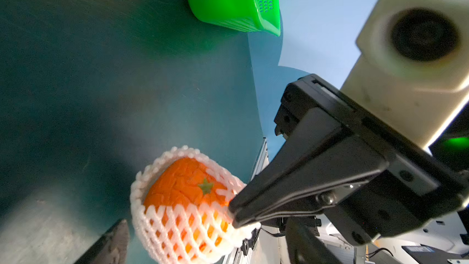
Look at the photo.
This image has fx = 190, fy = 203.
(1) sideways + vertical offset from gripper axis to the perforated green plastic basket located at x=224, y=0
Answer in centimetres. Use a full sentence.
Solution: It's 2.0cm to the right and 9.8cm up in the gripper's frame.
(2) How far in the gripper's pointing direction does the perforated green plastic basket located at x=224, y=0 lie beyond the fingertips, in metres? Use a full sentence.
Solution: The approach depth from the fingertips to the perforated green plastic basket located at x=224, y=0 is about 0.192m.
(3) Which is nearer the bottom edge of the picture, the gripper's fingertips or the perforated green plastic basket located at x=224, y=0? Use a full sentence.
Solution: The gripper's fingertips are nearer the bottom of the picture than the perforated green plastic basket located at x=224, y=0.
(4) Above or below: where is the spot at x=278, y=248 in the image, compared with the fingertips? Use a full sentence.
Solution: The spot at x=278, y=248 appears below the fingertips in the image.
